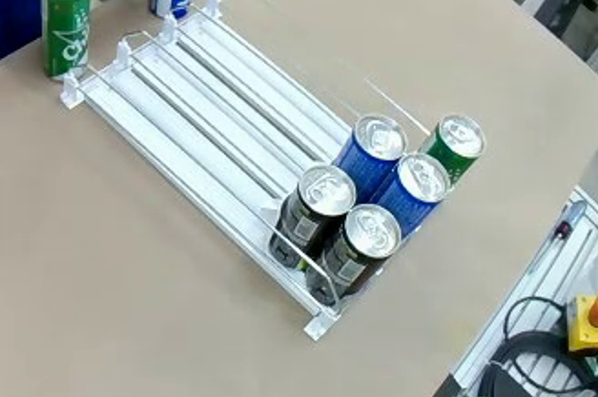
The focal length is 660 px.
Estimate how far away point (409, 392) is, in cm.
63.0
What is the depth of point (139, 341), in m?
0.60
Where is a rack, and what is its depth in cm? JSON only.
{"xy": [225, 119], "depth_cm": 73.2}
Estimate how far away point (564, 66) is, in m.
0.93
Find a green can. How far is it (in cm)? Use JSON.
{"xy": [66, 0], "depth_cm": 61.5}
